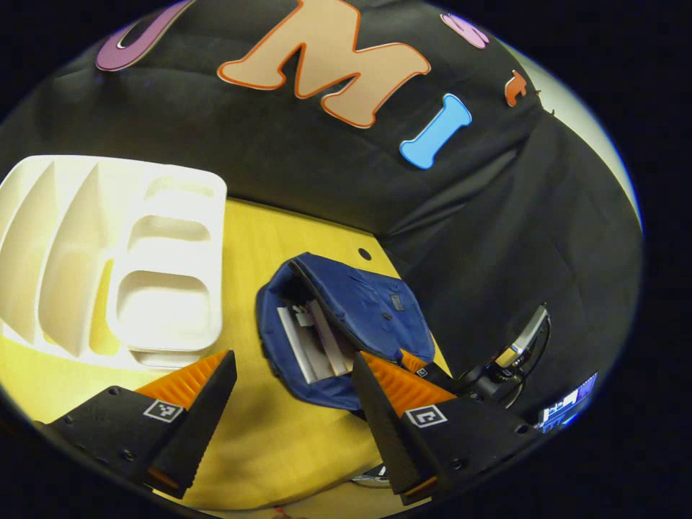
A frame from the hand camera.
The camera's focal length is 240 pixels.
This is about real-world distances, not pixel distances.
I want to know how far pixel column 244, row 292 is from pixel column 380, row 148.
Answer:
472 mm
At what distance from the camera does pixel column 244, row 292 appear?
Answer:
364 mm
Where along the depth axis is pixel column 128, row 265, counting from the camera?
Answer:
133 mm
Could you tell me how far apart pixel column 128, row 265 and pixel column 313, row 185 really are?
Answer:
478 mm
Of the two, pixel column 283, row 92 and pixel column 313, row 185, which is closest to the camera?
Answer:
pixel column 283, row 92
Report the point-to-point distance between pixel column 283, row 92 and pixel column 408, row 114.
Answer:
281 mm
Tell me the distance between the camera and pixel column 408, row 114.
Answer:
421 mm
